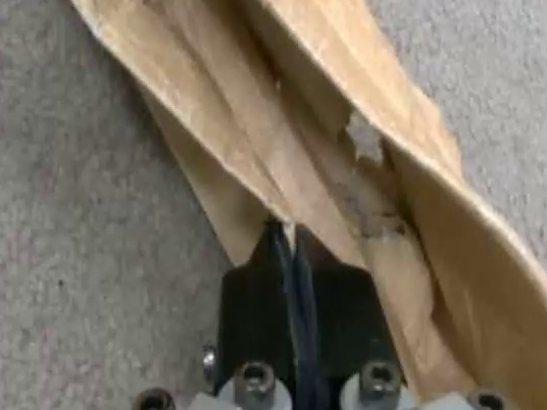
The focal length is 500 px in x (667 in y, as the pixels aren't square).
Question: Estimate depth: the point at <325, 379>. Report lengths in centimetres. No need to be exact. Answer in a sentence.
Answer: It's about 10cm away.

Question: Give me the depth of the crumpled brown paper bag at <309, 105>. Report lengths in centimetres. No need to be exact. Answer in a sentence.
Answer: I'd say 15cm.

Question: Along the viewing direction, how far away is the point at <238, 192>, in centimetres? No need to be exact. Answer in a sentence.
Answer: I'd say 14cm.

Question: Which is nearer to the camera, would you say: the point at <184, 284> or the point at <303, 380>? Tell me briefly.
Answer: The point at <303, 380>, it seems.

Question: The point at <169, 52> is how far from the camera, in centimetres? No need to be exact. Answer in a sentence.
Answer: I'd estimate 14cm.

